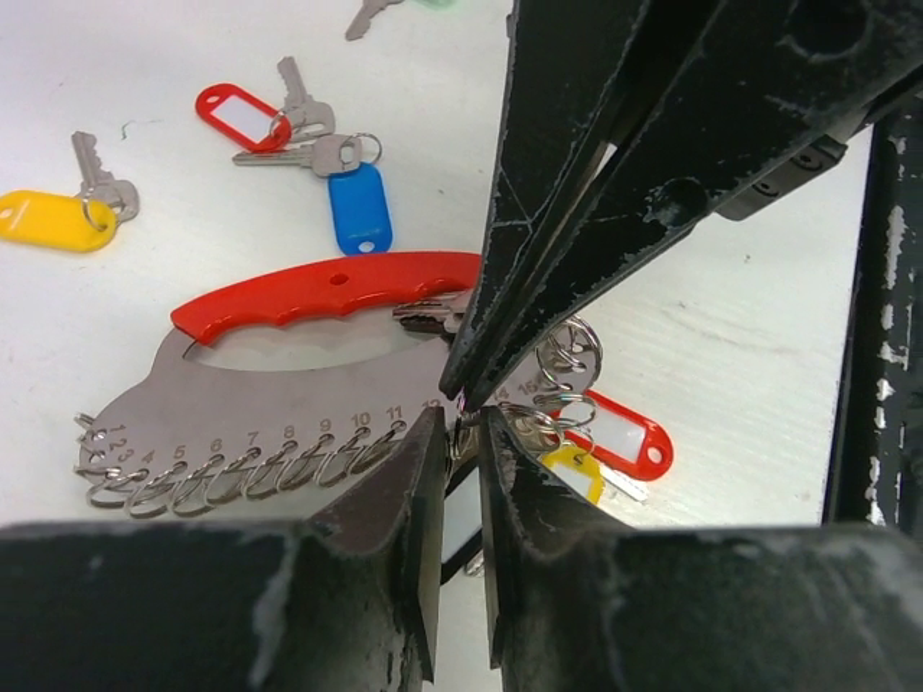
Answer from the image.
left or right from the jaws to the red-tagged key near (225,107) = left
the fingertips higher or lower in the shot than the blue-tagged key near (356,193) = lower
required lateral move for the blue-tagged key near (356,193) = left
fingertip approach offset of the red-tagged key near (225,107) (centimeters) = 15.6
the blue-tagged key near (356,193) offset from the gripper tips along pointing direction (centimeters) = 11.3
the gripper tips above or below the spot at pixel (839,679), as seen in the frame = above
